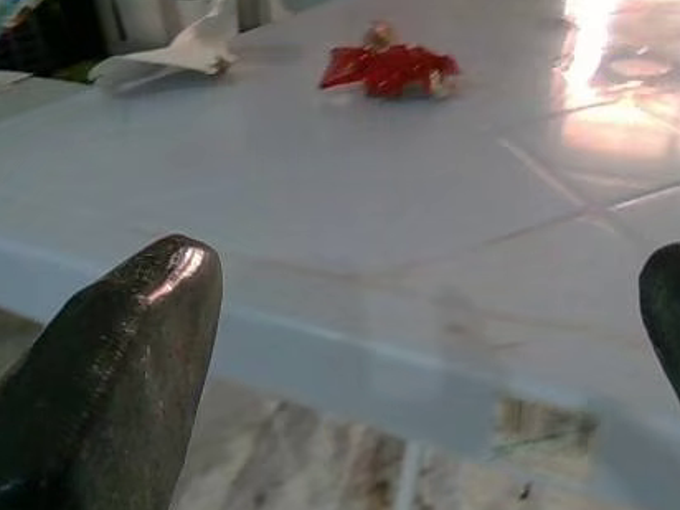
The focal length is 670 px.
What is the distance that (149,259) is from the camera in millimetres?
90

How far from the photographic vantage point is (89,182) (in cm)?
34.0

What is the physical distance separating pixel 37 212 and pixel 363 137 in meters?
0.172

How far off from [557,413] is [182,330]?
134 mm

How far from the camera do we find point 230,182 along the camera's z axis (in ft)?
1.089

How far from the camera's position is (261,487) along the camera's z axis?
1073mm

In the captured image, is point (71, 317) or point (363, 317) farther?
point (363, 317)

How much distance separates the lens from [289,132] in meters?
0.391

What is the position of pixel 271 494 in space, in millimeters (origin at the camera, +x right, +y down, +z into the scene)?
(-104, 367, 1059)

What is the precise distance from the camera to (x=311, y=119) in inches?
16.09

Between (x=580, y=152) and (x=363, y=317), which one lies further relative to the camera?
(x=580, y=152)

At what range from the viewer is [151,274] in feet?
0.280

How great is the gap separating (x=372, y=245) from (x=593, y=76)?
289 mm

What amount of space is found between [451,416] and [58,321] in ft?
0.493

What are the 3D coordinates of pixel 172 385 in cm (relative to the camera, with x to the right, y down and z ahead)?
(-2.0, 1.6, 8.3)

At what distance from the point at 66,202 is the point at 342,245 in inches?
5.48

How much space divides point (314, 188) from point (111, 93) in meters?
0.226

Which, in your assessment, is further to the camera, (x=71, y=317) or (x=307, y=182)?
(x=307, y=182)

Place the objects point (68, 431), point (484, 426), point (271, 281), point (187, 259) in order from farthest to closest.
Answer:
1. point (271, 281)
2. point (484, 426)
3. point (187, 259)
4. point (68, 431)

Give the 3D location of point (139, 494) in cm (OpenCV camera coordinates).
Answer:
(-2.1, 2.5, 7.3)

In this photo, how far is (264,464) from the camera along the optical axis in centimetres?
111.1

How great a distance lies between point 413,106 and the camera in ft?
1.378

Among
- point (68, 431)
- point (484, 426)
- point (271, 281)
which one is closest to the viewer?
point (68, 431)
